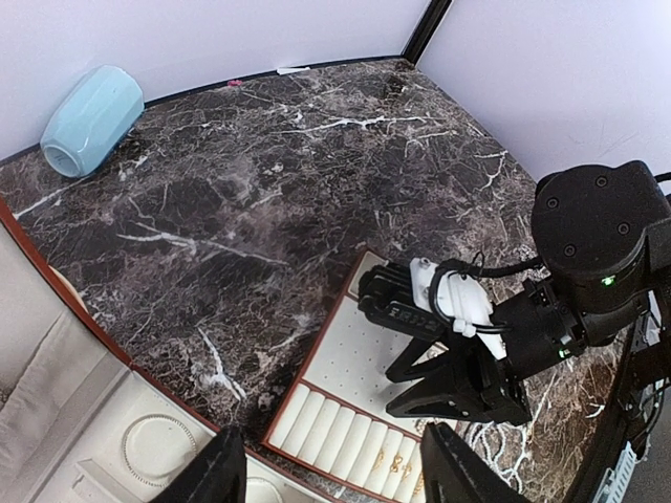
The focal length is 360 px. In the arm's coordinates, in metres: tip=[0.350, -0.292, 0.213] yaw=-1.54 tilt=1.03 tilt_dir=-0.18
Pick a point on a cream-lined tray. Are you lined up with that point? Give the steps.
Cream-lined tray: pixel (331, 427)
Where the gripper would land if lowered straight down: (253, 452)
Gap right in the picture ≈ 0.058 m
Gap up in the picture ≈ 0.022 m
Picture right, in the arm's axes = (cos(yaw), sin(yaw)) = (cos(-1.54), sin(-1.54)) = (0.031, -1.000)
Picture up, in the arm's axes = (-sin(yaw), cos(yaw)) = (1.000, 0.031)
Move = gap right × picture right + gap up × picture up = 0.058 × (0.031, -1.000) + 0.022 × (1.000, 0.031) = (0.024, -0.057) m
Goal = tip + move = (0.350, -0.292) + (0.024, -0.057) = (0.374, -0.349) m
Distance to move = √(0.024² + (-0.057)²) = 0.062 m
Lined up (within 0.02 m)? 0.062 ≥ 0.02, so no
